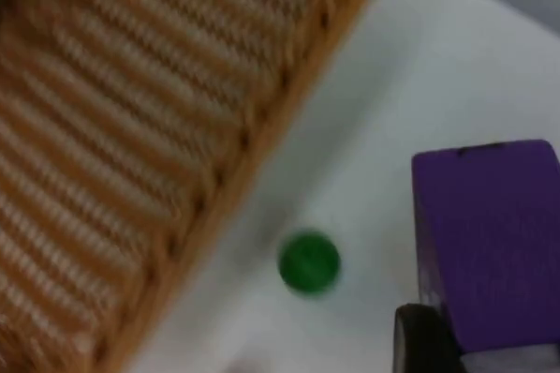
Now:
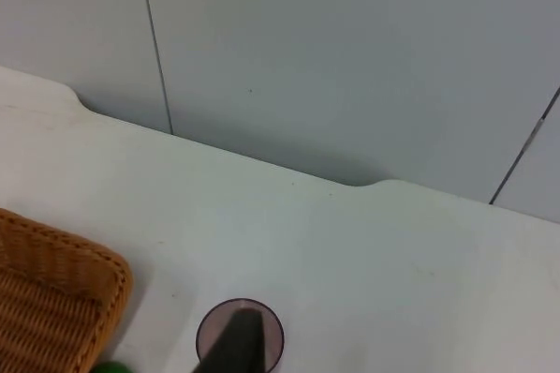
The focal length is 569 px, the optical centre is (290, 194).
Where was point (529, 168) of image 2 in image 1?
out of view
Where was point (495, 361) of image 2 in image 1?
out of view
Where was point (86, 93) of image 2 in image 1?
out of view
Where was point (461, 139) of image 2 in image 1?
out of view
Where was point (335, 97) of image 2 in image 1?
out of view
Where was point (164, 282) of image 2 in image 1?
[384, 149]
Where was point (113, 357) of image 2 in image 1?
[310, 219]
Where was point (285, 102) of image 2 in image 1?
out of view
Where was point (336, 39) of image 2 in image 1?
out of view
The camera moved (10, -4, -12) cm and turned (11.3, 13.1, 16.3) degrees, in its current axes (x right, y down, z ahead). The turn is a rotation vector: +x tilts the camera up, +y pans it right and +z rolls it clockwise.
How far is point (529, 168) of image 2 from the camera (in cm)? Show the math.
In image 1: out of view, so can't triangulate
Depth by eye ≈ 61.0 cm
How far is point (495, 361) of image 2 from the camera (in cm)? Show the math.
In image 1: out of view, so can't triangulate
Depth by eye ≈ 56.0 cm
